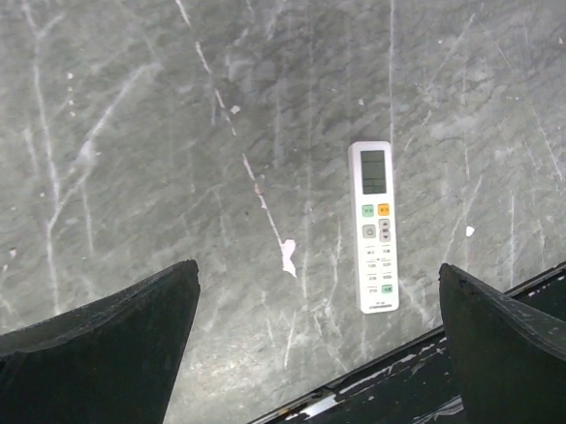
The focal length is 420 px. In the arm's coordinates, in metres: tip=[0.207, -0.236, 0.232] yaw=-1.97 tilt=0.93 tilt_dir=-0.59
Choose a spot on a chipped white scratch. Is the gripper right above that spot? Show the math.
Chipped white scratch: pixel (285, 244)
Spot straight below the gripper: (264, 246)
Error right in the image ≈ 0.019 m
Error up in the image ≈ 0.001 m
Image right, in the arm's axes = (cos(yaw), sin(yaw)) = (cos(-1.97), sin(-1.97)) = (-0.389, -0.921)
Image up, in the arm's axes = (-sin(yaw), cos(yaw)) = (0.921, -0.389)
Move = error right × image right + error up × image up = 0.019 × (-0.389, -0.921) + 0.001 × (0.921, -0.389) = (-0.006, -0.018) m
Goal = tip + move = (0.207, -0.236) + (-0.006, -0.018) = (0.201, -0.254) m
Distance to move = √((-0.006)² + (-0.018)²) = 0.019 m
Lined up (within 0.02 m)? 0.019 < 0.02, so yes
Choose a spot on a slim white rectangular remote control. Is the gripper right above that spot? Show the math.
Slim white rectangular remote control: pixel (370, 154)
Spot straight below the gripper: (264, 246)
Error right in the image ≈ 0.088 m
Error up in the image ≈ 0.080 m
Image right, in the arm's axes = (cos(yaw), sin(yaw)) = (cos(-1.97), sin(-1.97)) = (-0.389, -0.921)
Image up, in the arm's axes = (-sin(yaw), cos(yaw)) = (0.921, -0.389)
Move = error right × image right + error up × image up = 0.088 × (-0.389, -0.921) + 0.080 × (0.921, -0.389) = (0.039, -0.112) m
Goal = tip + move = (0.207, -0.236) + (0.039, -0.112) = (0.246, -0.348) m
Distance to move = √(0.039² + (-0.112)²) = 0.119 m
Lined up (within 0.02 m)? 0.119 ≥ 0.02, so no
